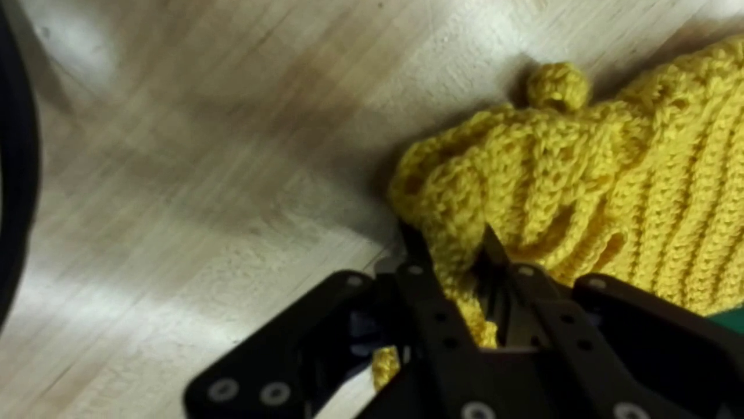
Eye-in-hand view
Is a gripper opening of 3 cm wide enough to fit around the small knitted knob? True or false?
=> true
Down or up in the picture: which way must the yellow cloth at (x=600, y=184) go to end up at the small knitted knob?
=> up
